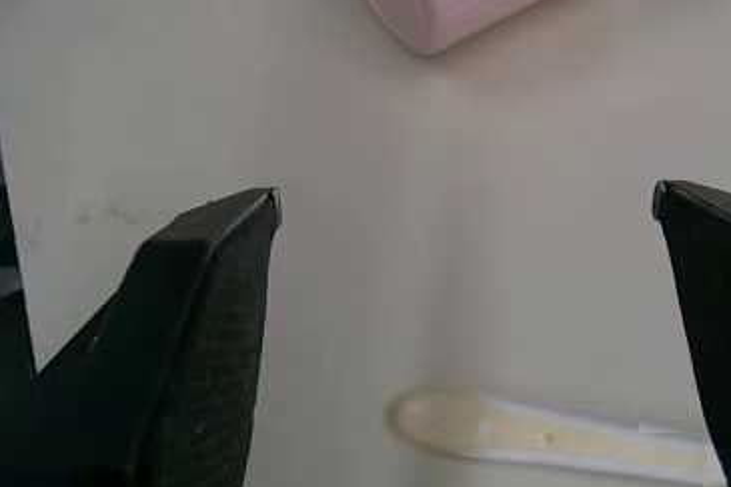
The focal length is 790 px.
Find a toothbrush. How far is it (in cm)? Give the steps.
Position in the image: (453, 423)
Opposite edges: (553, 466), (563, 412)
Apparent size = √((563 - 553)² + (466 - 412)²) = 55 px
Real size ≈ 1.4 cm
Distance from the camera = focal length × real size / apparent size = 790 × 1.4 / 55 = 20.1 cm
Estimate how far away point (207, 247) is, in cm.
7.6
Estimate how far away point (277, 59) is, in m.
0.283
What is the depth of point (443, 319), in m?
0.228
